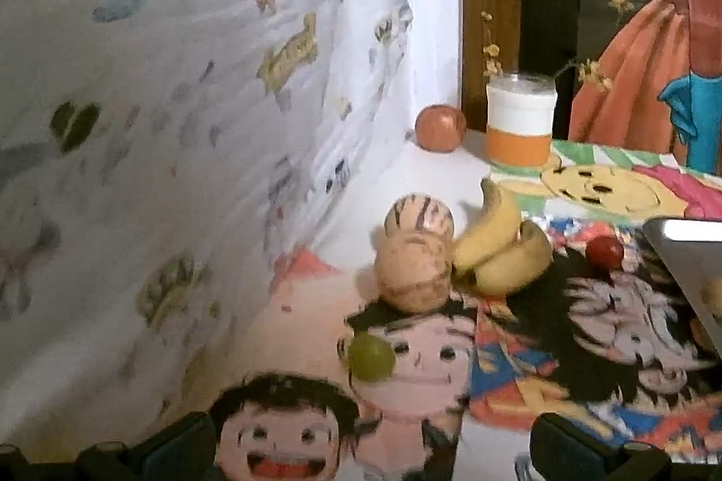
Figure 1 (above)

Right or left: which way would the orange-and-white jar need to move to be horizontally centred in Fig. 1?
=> left
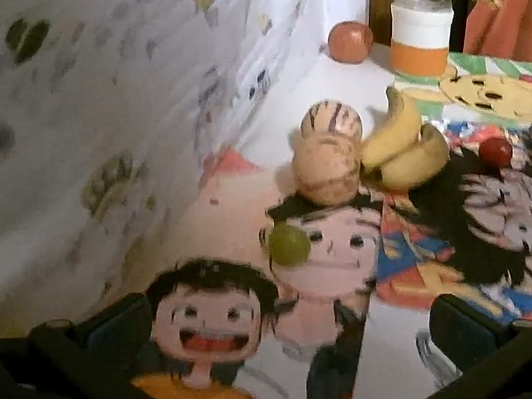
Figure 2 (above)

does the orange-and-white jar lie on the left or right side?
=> right
